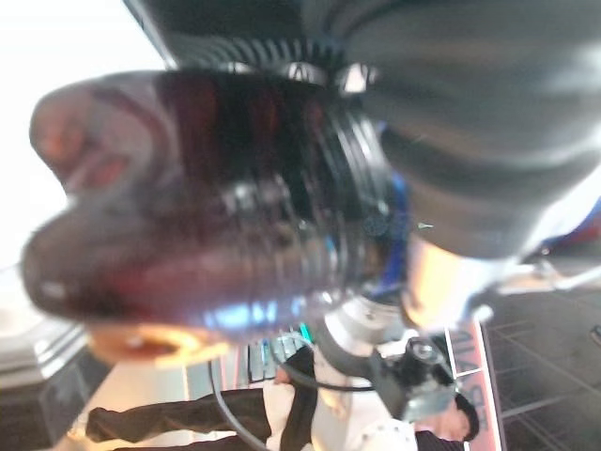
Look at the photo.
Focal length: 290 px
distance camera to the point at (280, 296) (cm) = 8
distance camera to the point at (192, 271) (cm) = 7
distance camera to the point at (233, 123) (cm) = 7
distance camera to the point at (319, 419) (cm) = 27
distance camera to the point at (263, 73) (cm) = 8
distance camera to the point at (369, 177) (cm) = 8
